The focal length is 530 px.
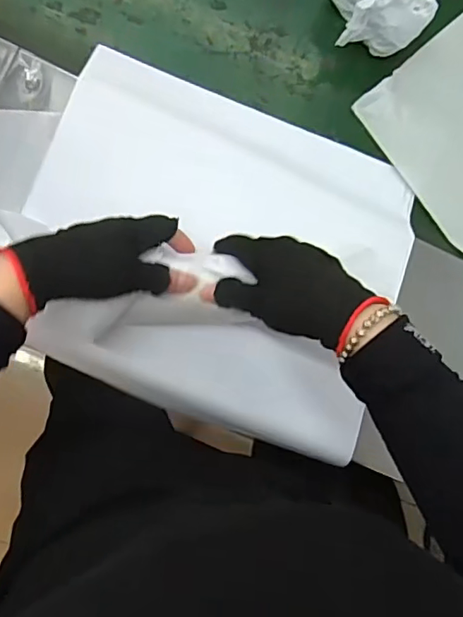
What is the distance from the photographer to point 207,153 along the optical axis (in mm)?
550

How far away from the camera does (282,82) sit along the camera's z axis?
571 millimetres

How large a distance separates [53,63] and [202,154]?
0.164m

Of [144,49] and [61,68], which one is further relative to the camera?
[144,49]

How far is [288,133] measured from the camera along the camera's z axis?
1.848ft

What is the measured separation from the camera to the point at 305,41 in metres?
0.583

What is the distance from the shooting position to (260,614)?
457 millimetres

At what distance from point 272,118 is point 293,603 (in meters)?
0.468

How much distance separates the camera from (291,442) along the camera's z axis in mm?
515

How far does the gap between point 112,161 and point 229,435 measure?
0.291 m

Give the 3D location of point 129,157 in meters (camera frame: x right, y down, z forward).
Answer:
(-0.102, -0.150, 0.524)

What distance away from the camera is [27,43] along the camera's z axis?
0.497 metres

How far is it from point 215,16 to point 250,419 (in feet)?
1.384

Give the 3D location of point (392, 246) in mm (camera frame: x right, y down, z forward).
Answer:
(160, -61, 533)

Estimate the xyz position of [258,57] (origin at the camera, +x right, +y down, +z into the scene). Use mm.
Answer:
(29, -267, 567)

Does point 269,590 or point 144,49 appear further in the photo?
point 144,49

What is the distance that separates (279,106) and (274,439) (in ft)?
1.148

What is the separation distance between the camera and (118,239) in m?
0.410

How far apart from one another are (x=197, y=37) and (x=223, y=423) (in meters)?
0.400

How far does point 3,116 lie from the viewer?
0.473 metres

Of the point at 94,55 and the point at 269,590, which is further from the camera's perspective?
the point at 94,55
